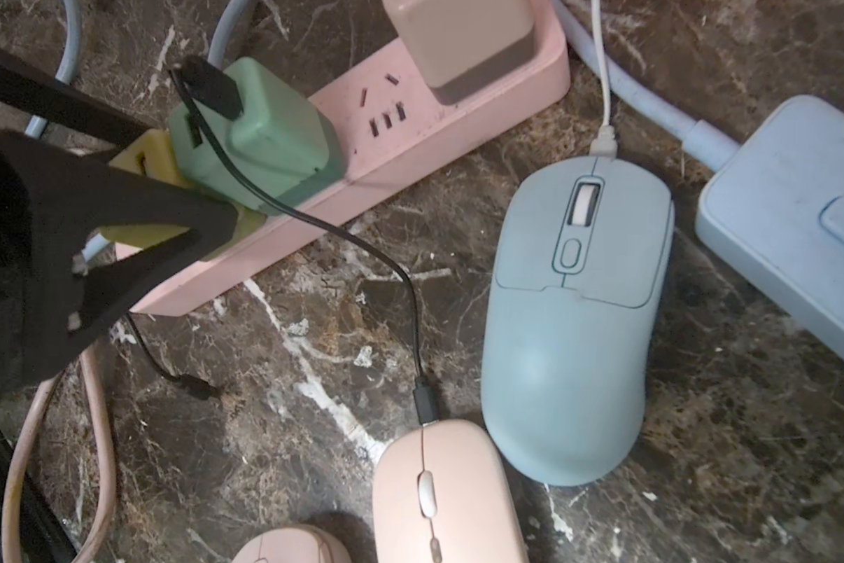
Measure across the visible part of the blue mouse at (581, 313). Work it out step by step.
True span ≈ 5.4 cm
Edge pixels: (489, 298), (653, 326)
Apparent span = √((653 - 489)² + (326 - 298)²) = 166 px
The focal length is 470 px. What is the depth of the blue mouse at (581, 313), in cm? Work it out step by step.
Depth = focal length · true span / apparent span = 470 · 5.4 / 166 = 15.3 cm
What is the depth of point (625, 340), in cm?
14.6
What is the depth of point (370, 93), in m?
0.19
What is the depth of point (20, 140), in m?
0.12
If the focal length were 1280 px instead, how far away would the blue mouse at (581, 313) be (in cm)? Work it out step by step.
Depth = focal length · true span / apparent span = 1280 · 5.4 / 166 = 41.6 cm
